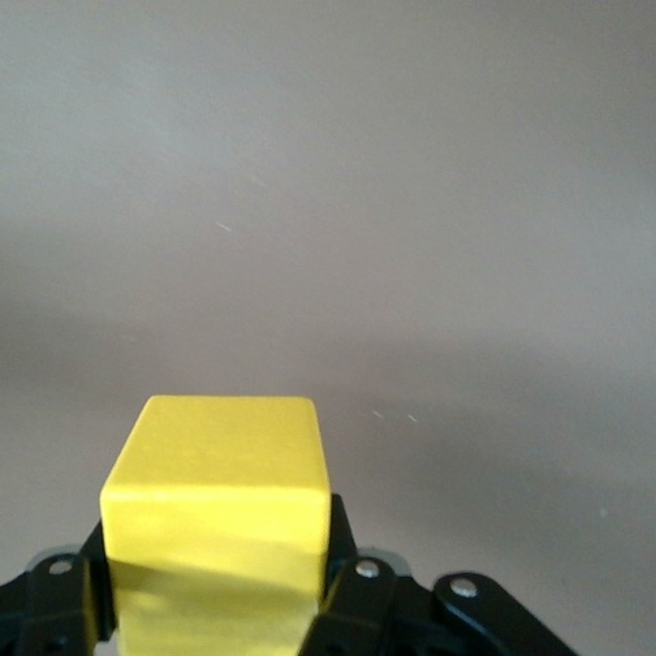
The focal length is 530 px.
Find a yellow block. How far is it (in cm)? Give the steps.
Location: (216, 495)
Opposite edges: (103, 526), (328, 526)
Apparent size = 328 - 103 = 225 px
Physical size ≈ 5.0 cm
Distance = focal length * physical size / apparent size = 530 * 5.0 / 225 = 11.8 cm
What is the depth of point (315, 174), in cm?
30.9
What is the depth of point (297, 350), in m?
0.329
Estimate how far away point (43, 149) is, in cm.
32.8
